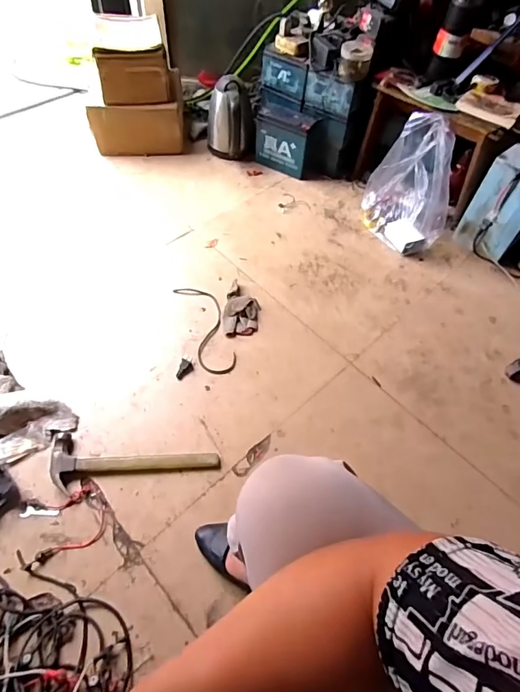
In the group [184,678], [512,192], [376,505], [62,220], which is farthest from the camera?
[62,220]

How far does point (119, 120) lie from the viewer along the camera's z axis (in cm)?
131.6

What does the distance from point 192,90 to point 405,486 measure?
5.086 feet

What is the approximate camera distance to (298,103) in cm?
128.4

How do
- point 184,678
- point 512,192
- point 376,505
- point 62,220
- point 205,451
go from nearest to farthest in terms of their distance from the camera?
1. point 184,678
2. point 376,505
3. point 205,451
4. point 512,192
5. point 62,220

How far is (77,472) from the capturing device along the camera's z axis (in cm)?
80.7

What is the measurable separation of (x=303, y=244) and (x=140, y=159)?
0.66 metres

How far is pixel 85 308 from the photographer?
1055 millimetres

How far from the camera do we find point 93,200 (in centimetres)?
126.6

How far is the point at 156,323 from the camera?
103.2 cm

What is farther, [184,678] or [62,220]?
[62,220]

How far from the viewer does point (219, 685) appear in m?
0.27

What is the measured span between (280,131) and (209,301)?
2.100 ft

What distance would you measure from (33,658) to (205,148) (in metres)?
1.43

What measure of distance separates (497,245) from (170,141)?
1069 mm

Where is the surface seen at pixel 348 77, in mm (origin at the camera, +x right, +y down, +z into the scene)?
(248, -750, 1160)

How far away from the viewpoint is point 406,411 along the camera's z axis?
0.92 m

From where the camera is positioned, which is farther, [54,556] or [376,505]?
[54,556]

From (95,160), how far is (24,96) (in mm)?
735

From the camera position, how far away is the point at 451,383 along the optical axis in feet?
3.21

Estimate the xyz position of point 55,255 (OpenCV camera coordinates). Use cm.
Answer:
(-56.7, -25.2, 115.6)

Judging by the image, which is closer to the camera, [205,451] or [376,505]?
[376,505]

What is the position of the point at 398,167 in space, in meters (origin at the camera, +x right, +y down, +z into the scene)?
(0.394, -0.507, 1.180)
